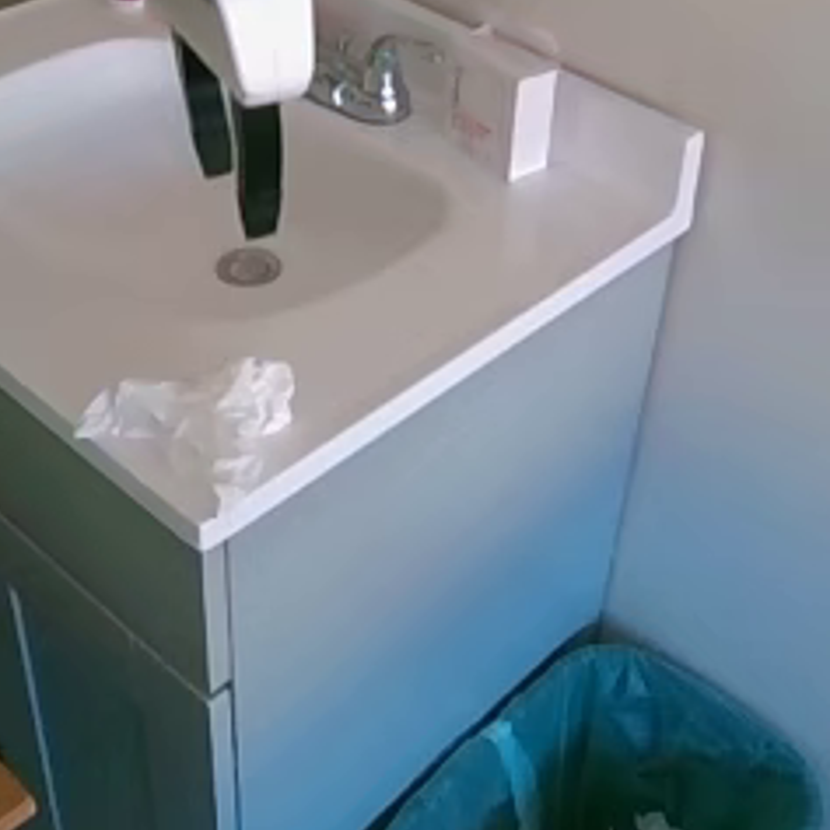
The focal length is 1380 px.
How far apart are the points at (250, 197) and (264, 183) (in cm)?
1.1
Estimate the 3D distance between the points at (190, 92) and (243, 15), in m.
0.163
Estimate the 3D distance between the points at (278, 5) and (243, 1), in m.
0.017
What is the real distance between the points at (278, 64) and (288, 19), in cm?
2.2
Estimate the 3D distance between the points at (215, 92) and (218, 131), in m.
0.024
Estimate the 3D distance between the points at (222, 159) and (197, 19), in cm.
13.3
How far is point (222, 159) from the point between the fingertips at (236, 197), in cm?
4.1
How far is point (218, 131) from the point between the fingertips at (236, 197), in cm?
4.7
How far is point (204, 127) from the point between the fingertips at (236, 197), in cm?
5.0
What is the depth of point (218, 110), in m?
0.802
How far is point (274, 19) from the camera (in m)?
0.641
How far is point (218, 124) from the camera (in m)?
0.806
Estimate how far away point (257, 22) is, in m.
0.638
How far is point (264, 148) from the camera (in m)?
0.716
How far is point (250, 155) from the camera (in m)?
0.715
